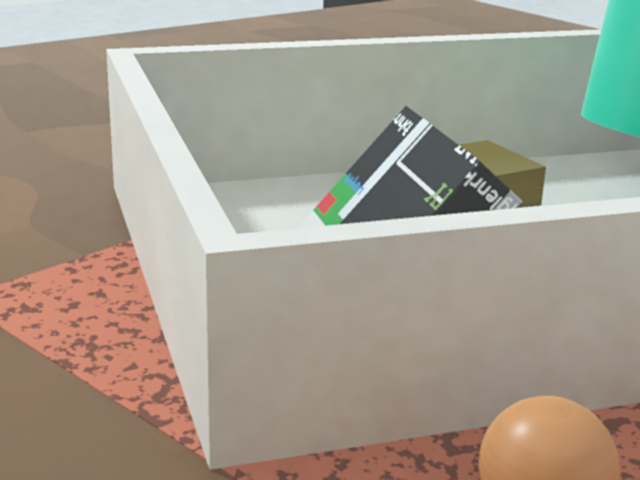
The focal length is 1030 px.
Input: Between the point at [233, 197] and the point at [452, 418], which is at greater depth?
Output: the point at [233, 197]
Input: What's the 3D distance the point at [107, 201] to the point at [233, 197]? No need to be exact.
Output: about 66 mm
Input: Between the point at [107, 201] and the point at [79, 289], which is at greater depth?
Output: the point at [107, 201]
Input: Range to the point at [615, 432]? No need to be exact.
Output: about 352 mm
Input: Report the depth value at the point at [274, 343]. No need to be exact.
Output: about 315 mm
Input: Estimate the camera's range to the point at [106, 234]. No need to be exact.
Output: about 496 mm
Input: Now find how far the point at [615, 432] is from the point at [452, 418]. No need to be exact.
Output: about 57 mm
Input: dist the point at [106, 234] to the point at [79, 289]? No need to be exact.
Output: about 61 mm
